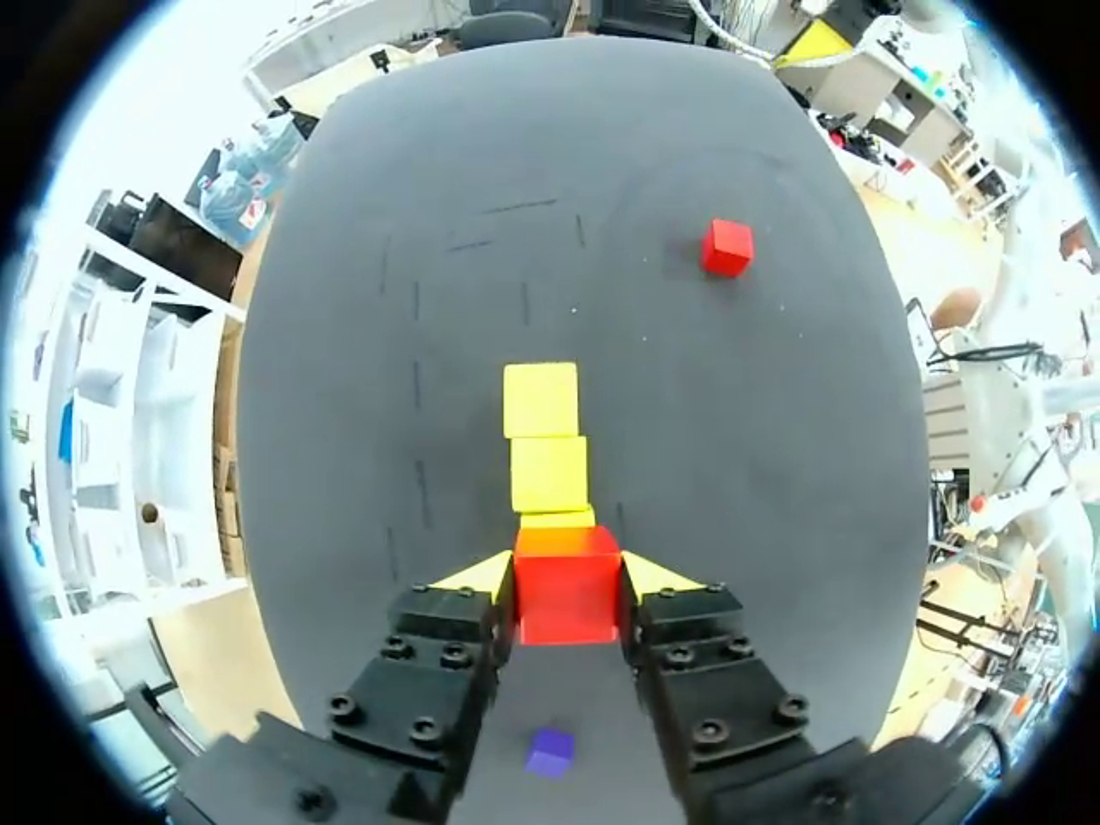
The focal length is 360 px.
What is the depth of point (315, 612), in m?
0.222
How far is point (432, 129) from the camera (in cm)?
27.7
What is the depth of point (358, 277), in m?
0.255
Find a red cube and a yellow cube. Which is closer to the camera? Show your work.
Red cube: pixel (727, 244), depth ≈ 21.7 cm
Yellow cube: pixel (540, 391), depth ≈ 14.9 cm
Compare the depths: 14.9 < 21.7
Answer: yellow cube
